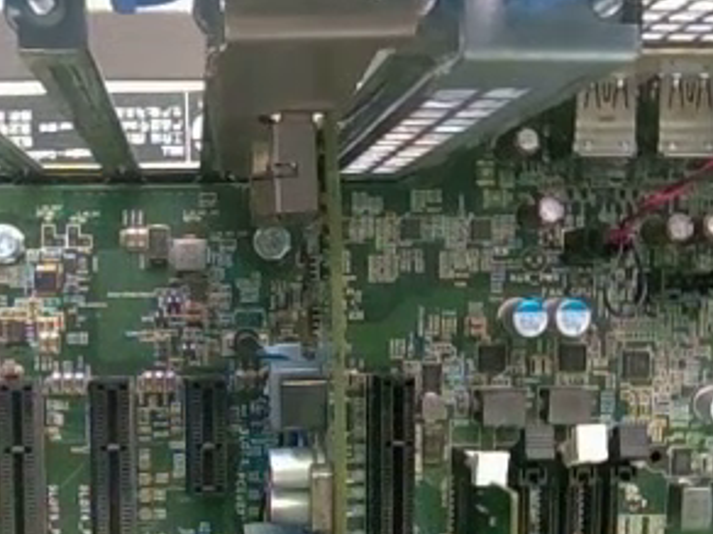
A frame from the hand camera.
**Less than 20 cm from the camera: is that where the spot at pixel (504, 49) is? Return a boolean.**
true

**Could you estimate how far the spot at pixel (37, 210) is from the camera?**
20.6 cm

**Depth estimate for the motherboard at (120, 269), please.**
20.9 cm

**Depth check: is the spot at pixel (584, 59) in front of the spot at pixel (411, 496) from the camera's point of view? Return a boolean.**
true

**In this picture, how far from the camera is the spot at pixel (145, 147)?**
19.4 cm

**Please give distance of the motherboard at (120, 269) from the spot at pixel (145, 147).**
3.0 cm

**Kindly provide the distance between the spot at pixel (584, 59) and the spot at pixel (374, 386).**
11.3 cm

